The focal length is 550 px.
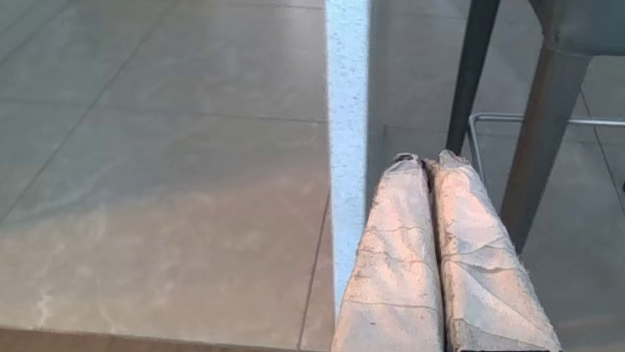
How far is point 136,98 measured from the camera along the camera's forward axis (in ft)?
4.77

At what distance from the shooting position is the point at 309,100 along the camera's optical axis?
142.8 cm

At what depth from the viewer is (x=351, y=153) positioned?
2.014 feet

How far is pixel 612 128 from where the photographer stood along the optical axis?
130.0cm

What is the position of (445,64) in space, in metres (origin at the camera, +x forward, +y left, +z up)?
(1.547, -0.380, 0.314)

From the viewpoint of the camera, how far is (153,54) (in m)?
1.62

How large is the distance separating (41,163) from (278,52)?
0.68m

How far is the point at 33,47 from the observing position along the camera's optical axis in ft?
5.43

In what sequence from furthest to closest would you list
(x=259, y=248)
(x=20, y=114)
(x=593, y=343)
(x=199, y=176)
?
(x=20, y=114) → (x=199, y=176) → (x=259, y=248) → (x=593, y=343)

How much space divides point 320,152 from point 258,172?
0.15 metres

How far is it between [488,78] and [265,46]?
25.41 inches

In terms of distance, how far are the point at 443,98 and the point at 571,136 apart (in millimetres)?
332

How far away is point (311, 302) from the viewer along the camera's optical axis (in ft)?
3.13

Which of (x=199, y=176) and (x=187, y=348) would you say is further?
(x=199, y=176)

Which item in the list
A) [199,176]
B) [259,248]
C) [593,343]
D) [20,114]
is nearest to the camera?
[593,343]

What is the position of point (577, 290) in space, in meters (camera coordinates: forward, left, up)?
(0.946, -0.483, -0.209)

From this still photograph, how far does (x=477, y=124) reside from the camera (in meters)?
1.33

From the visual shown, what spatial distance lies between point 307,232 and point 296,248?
0.148 ft

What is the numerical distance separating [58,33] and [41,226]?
82.1 centimetres

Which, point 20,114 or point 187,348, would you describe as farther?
point 20,114

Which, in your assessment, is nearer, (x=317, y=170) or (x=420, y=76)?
(x=317, y=170)

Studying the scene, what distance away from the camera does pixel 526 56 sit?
157.8cm

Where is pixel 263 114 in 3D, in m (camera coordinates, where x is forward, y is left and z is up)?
(1.388, 0.115, 0.150)
